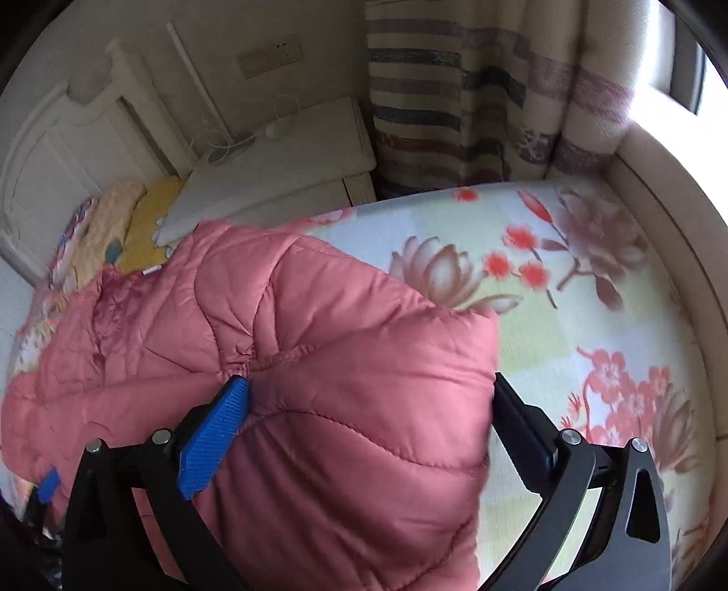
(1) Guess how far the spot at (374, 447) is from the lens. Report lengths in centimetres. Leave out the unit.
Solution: 7.1
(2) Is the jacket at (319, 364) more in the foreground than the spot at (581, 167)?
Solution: yes
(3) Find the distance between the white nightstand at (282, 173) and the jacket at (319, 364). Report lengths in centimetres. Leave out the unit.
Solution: 52.8
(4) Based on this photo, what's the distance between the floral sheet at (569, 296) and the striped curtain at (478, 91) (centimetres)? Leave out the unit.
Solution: 31.0
